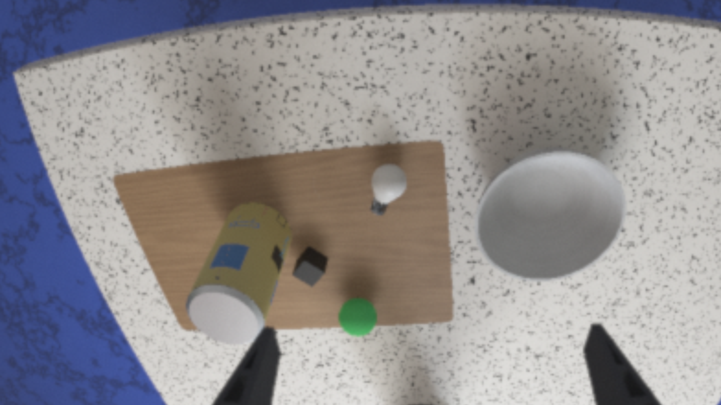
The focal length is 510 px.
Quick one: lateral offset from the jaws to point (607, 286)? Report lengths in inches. Right 7.8 inches
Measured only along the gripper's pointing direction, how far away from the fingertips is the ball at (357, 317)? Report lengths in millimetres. 243 millimetres
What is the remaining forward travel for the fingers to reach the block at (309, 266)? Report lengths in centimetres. 25.4 centimetres
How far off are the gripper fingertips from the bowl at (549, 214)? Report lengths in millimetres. 327 millimetres
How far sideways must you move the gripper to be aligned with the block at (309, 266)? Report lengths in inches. Left 4.2 inches
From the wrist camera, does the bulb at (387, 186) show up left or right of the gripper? Left
